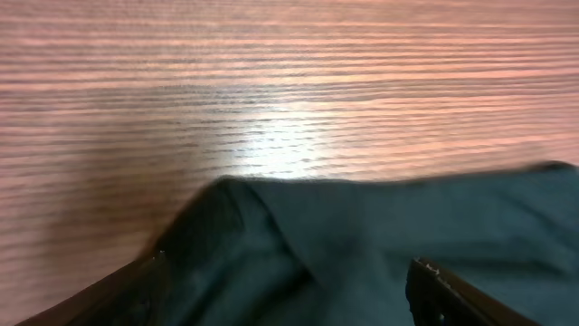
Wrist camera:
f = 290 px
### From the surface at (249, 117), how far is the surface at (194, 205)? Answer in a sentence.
It comes to 0.047 metres.

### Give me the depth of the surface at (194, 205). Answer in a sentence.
I'd say 0.131 metres.

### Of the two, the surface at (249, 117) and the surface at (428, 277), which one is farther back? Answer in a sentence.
The surface at (249, 117) is the farther one.

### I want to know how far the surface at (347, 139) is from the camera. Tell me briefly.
Close to 0.152 metres.

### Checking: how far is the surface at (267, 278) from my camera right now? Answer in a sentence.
It's roughly 0.133 metres from the lens.

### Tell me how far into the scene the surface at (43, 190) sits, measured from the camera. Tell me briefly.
Depth: 0.117 metres.

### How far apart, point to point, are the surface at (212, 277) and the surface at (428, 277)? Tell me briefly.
0.086 metres

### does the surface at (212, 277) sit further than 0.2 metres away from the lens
No

